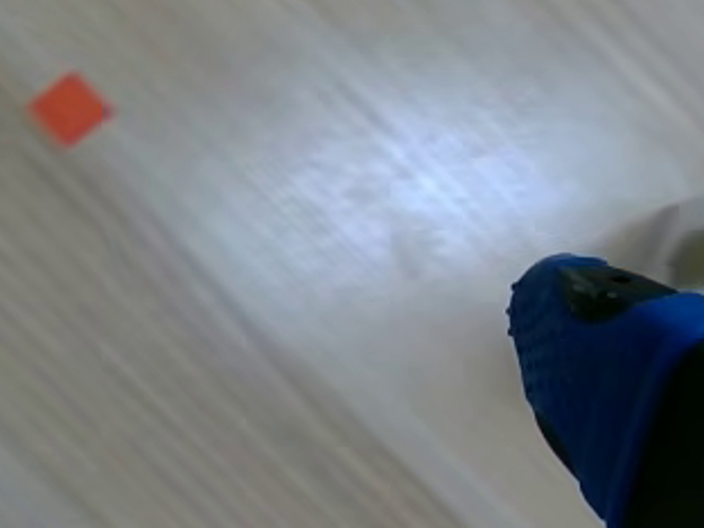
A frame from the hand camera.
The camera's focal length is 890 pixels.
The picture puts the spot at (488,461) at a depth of 30.8 cm.
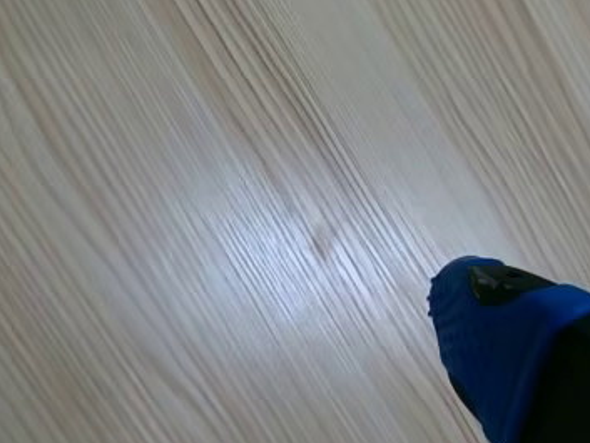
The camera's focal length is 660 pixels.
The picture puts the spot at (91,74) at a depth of 25.4 cm.
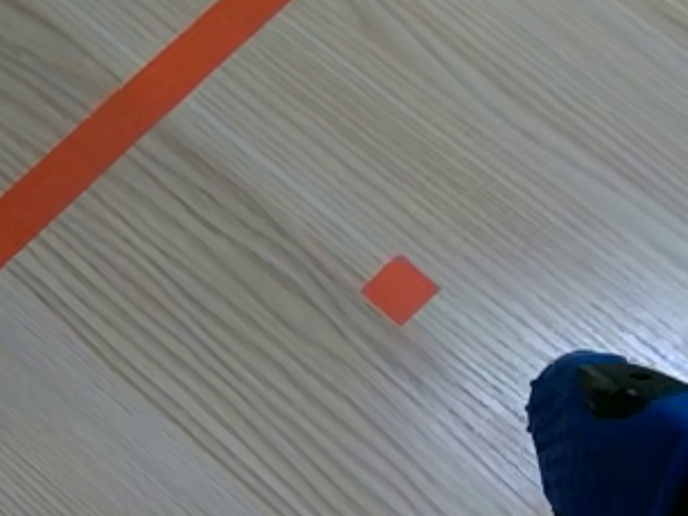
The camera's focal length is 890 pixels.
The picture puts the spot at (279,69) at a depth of 34.1 cm.
